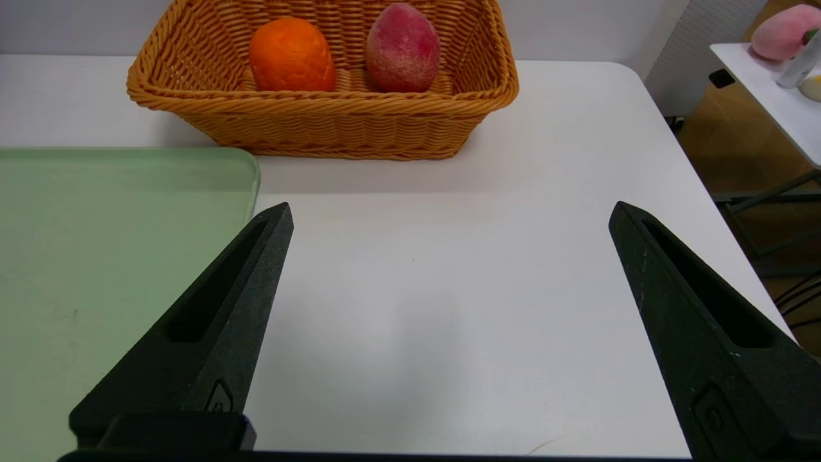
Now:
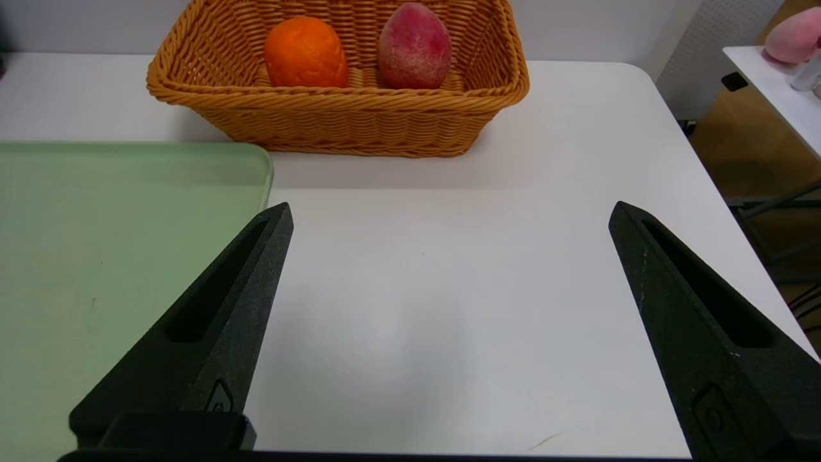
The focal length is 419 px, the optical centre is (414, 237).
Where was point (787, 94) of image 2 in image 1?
[773, 91]
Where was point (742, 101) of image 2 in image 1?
[729, 97]
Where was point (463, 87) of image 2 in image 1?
[452, 88]
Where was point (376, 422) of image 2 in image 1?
[367, 433]
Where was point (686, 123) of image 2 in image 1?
[674, 119]
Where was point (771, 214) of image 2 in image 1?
[758, 209]
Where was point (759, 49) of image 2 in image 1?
[746, 46]
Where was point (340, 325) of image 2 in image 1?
[329, 333]
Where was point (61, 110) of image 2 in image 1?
[40, 113]
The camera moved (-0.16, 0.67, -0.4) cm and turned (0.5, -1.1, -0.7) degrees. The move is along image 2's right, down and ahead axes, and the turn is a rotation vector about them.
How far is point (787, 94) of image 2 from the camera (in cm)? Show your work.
Match in image 1: (773, 91)
Lens distortion: small
Without the rotation = (773, 91) rotated by (-0.5, 1.1, 0.7) degrees = (788, 97)
Disparity in y = 97 - 94 = 3 px, too small to triangulate
Depth ≈ 94.6 cm
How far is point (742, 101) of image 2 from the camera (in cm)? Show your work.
Match in image 1: (729, 97)
Lens distortion: small
Without the rotation = (729, 97) rotated by (-0.5, 1.1, 0.7) degrees = (743, 103)
Disparity in y = 103 - 101 = 2 px, too small to triangulate
Depth ≈ 186.7 cm
